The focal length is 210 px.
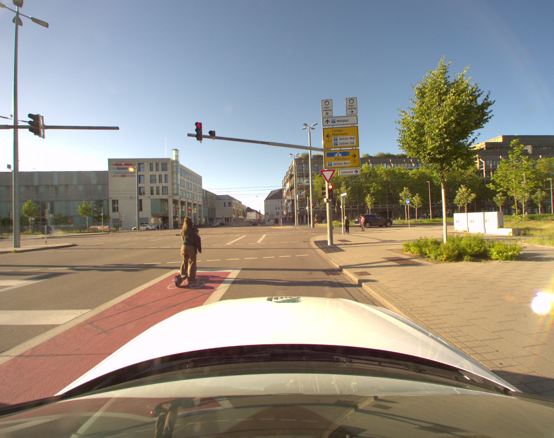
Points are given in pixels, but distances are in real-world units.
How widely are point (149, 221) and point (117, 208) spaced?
9706 mm

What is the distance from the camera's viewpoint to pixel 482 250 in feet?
21.8

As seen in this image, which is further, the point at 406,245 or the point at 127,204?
the point at 127,204

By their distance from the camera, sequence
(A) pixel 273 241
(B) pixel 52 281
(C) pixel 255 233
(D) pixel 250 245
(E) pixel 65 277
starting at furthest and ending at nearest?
(C) pixel 255 233, (A) pixel 273 241, (D) pixel 250 245, (E) pixel 65 277, (B) pixel 52 281

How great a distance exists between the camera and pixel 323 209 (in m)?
67.4

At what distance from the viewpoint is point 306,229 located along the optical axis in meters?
25.7

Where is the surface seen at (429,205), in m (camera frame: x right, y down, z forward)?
(50.42, -3.99, 70.30)

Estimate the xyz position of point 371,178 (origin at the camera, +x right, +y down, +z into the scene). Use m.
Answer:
(25.69, -11.07, 58.84)

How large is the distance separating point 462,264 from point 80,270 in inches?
437

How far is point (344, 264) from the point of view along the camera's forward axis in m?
6.55

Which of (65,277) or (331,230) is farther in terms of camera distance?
(331,230)

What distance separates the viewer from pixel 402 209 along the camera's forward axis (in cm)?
6854

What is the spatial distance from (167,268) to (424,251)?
27.6ft

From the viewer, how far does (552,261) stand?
5.41 meters

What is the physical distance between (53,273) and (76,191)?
75069 mm

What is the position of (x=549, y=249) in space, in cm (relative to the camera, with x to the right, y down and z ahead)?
(895, 104, 690)

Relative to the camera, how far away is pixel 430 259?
6.48m

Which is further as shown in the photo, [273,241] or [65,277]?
[273,241]

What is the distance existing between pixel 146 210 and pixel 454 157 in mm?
70524

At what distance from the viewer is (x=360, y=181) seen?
199 ft

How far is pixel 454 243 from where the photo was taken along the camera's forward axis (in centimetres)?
652

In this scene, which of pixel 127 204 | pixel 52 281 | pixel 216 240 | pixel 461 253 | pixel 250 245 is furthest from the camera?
pixel 127 204

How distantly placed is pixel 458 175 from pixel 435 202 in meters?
12.1
